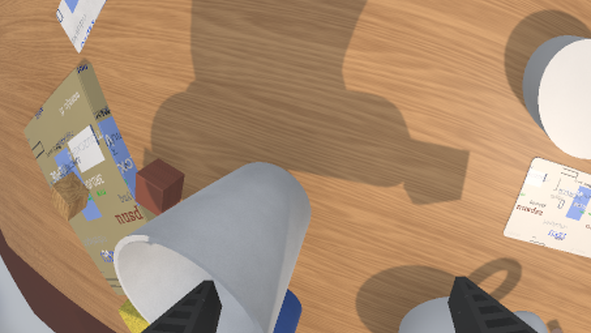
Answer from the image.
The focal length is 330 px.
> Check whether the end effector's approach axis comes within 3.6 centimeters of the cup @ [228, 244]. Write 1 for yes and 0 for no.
0
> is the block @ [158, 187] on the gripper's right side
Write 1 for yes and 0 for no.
0
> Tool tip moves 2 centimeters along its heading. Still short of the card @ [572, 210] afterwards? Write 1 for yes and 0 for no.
1
